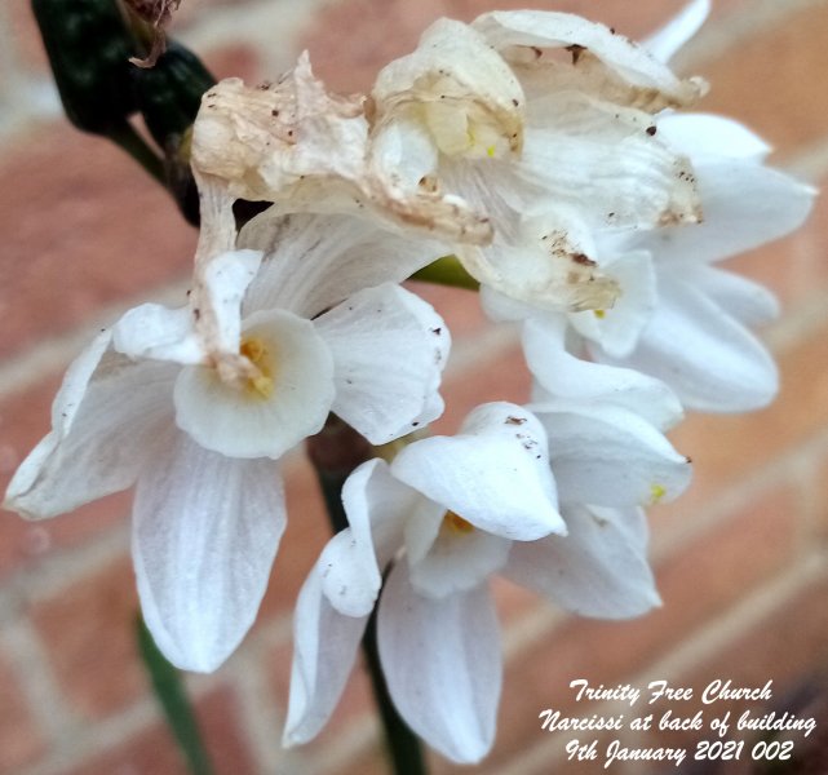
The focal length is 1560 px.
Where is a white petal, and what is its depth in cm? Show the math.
Location: (203, 548)
Edge pixels: (193, 669), (213, 452)
Size in the image = sqrt((213 - 193)^2 + (669 - 452)^2) = 218 px
Actual size: about 1.5 cm
Distance = focal length * actual size / size in the image = 1560 * 1.5 / 218 = 10.7 cm
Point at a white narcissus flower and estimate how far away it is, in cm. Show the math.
Location: (459, 557)
Edge pixels: (284, 735), (641, 425)
Size in the image = sqrt((641 - 284)^2 + (735 - 425)^2) = 473 px
Actual size: about 3.6 cm
Distance = focal length * actual size / size in the image = 1560 * 3.6 / 473 = 11.9 cm
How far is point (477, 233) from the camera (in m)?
0.097
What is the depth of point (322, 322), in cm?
10.7
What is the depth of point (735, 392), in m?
0.139
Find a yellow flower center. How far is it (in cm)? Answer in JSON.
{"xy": [260, 367], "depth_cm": 10.8}
